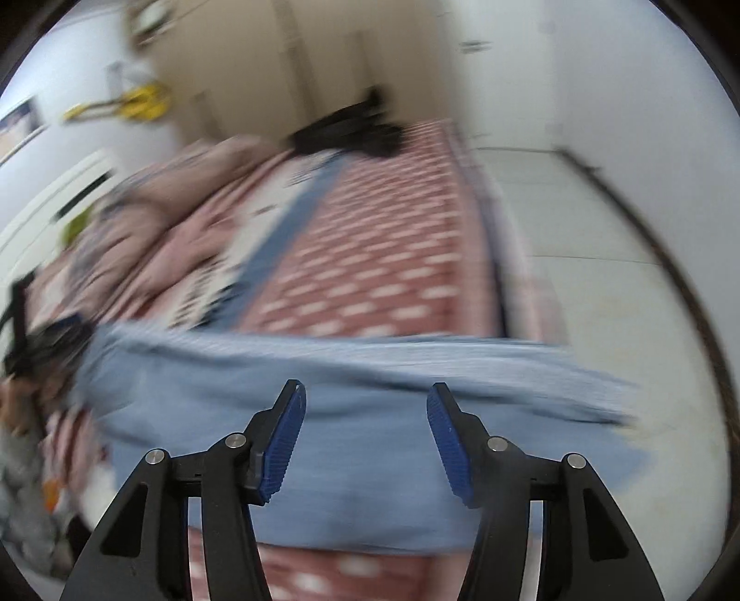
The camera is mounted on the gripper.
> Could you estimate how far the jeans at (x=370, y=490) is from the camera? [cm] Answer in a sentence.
The camera is 17.8 centimetres from the jeans at (x=370, y=490).
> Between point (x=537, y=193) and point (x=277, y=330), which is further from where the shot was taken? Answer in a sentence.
That's point (x=537, y=193).
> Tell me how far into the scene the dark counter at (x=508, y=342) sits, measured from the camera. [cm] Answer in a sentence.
No dark counter in view, so I can't say.
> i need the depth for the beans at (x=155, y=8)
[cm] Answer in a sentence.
I can't spot any beans.
